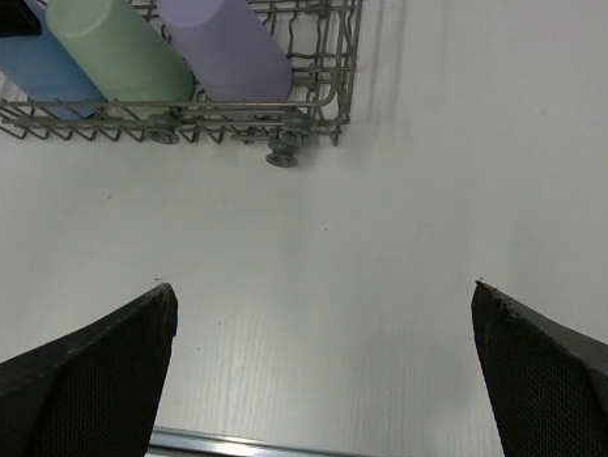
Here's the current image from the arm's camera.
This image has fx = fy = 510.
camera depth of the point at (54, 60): 48 cm
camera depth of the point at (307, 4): 53 cm
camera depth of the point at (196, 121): 47 cm
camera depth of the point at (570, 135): 43 cm
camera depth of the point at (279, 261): 46 cm
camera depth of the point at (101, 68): 44 cm
